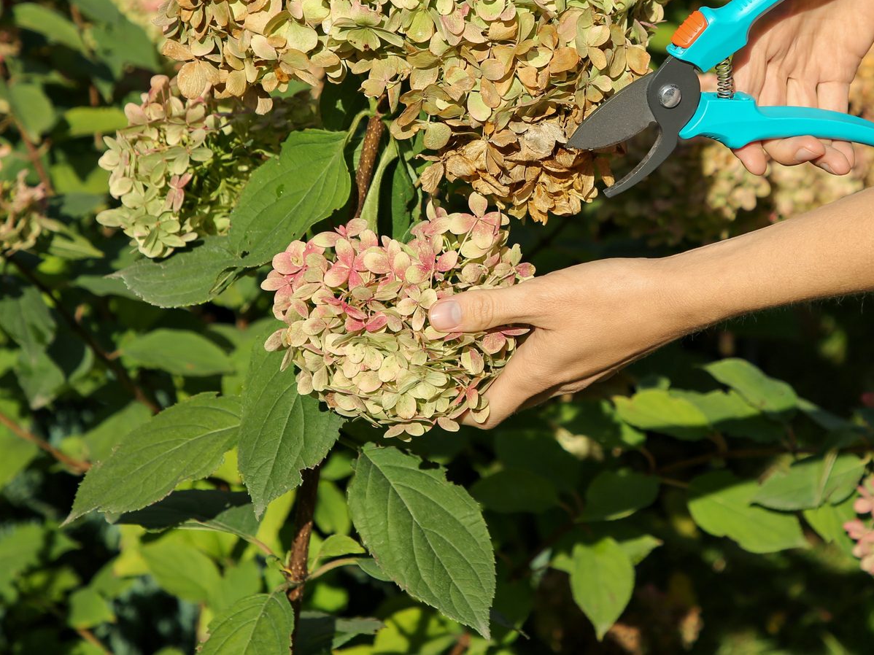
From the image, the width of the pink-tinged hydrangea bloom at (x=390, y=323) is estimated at 135 millimetres.
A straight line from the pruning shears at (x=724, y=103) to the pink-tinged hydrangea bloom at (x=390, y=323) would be 220 millimetres long.
